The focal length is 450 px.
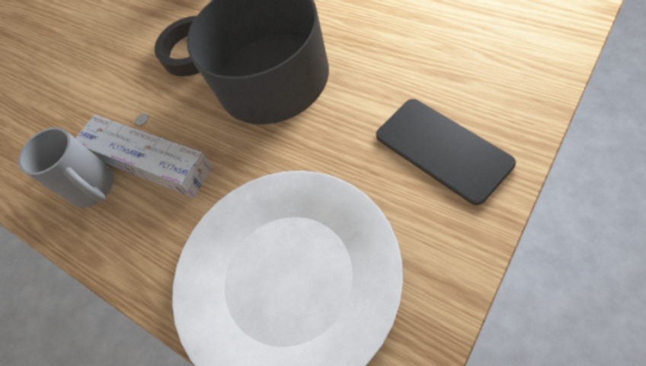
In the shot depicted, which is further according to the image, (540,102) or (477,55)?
(477,55)

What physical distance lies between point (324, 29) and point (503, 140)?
1.016ft

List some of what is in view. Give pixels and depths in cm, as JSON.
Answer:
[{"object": "plate", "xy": [288, 276], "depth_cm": 49.5}, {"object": "box", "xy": [146, 155], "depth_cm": 57.3}, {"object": "pot", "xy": [257, 49], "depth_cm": 67.4}, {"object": "phone", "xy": [446, 151], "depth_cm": 52.7}]

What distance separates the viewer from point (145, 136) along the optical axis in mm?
589

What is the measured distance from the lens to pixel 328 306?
0.471 m

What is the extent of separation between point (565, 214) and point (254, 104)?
117.4 centimetres

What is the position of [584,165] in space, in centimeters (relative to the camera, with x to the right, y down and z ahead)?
(83.5, -5.7, 144.5)

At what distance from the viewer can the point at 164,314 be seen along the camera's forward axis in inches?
19.92

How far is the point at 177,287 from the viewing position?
0.497m

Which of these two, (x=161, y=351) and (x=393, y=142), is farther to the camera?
(x=161, y=351)

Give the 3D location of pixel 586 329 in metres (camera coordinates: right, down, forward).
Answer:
(0.713, 0.394, 1.223)

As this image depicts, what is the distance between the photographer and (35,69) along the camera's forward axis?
75.8 centimetres

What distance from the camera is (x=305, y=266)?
497 millimetres

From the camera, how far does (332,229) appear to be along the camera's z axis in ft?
1.678

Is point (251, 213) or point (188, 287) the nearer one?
point (188, 287)

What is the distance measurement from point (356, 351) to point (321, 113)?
1.001 ft

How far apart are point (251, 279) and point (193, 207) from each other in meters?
0.130

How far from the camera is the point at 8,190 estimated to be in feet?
2.100
